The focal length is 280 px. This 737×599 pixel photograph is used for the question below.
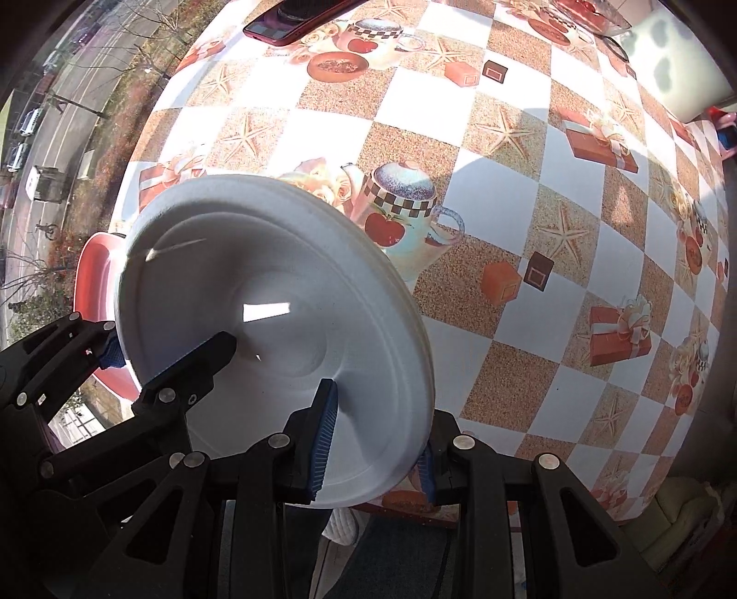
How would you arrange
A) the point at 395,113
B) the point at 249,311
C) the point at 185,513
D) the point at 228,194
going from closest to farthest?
the point at 185,513 → the point at 228,194 → the point at 249,311 → the point at 395,113

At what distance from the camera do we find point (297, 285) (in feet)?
0.346

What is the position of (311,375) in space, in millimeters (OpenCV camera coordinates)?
(-25, 27, 120)

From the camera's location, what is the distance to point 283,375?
12.3cm

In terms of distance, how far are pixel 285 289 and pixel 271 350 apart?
31 millimetres

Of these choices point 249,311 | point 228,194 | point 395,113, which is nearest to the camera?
point 228,194

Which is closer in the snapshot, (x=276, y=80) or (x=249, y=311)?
(x=249, y=311)

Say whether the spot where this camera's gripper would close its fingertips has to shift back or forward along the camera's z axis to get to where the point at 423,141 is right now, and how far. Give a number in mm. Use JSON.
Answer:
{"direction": "forward", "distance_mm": 42}

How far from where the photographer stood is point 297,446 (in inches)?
2.93

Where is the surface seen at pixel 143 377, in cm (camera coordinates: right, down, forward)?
(-10.0, 2.8, 9.4)

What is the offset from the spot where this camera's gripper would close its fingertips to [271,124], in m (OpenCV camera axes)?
(-0.079, -0.185, 0.049)

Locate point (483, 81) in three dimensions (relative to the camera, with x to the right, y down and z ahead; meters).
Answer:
(0.091, -0.186, 0.158)

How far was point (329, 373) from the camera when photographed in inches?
4.59

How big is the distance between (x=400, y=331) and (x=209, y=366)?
9.4cm

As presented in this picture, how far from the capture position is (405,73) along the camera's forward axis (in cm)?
16.4

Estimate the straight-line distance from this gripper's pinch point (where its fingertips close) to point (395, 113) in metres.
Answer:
0.188

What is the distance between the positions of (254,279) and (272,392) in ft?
0.173

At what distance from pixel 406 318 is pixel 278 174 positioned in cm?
17.3

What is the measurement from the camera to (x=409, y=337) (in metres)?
0.064

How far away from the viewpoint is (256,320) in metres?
0.117

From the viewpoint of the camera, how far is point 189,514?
0.039m

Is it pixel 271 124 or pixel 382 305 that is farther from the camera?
pixel 271 124

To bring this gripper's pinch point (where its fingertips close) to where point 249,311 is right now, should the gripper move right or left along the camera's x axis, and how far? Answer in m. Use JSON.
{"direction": "left", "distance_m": 0.053}

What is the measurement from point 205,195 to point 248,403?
9.9 centimetres

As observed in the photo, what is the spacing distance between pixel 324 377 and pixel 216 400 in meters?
0.058

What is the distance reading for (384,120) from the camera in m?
0.171

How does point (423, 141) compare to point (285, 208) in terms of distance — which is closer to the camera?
point (285, 208)
